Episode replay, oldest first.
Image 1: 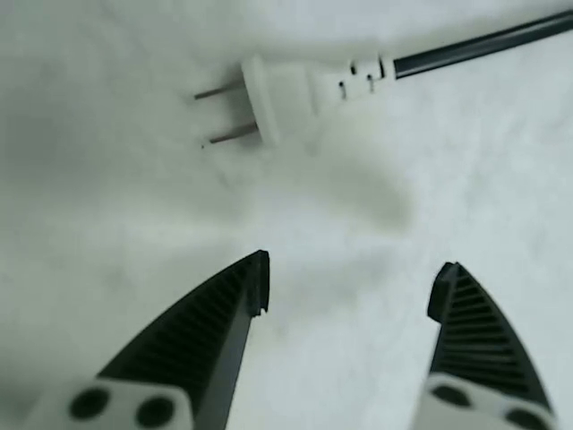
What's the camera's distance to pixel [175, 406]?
Looks like 7.0 centimetres.
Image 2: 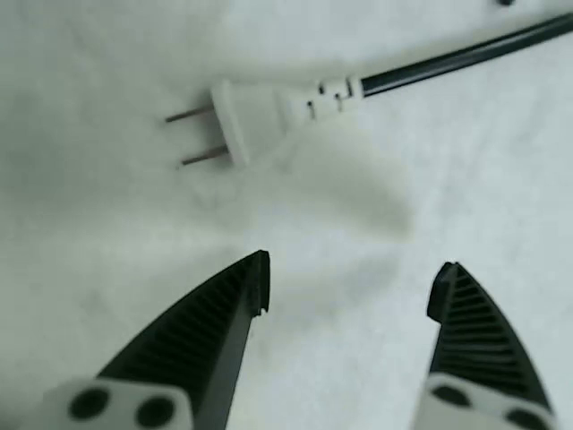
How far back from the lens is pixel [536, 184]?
It's roughly 13.1 centimetres from the lens.
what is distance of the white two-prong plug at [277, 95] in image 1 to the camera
Estimated at 11.4 centimetres.
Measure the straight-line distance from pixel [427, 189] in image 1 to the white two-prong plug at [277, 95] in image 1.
Approximately 5.8 centimetres.
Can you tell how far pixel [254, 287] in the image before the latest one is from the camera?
Close to 11.7 centimetres.
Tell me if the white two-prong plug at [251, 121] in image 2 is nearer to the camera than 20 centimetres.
Yes.
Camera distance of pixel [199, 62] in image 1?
About 12.0 centimetres.
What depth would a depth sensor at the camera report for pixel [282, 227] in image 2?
Roughly 13.8 centimetres from the viewpoint.
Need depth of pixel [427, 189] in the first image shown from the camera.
Looks like 13.3 centimetres.
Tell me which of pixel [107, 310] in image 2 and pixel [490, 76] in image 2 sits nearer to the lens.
Going with pixel [490, 76] in image 2.
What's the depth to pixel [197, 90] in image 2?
Around 12.2 centimetres.
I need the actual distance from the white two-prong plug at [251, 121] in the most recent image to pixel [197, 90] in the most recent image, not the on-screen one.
Roughly 2.1 centimetres in a straight line.
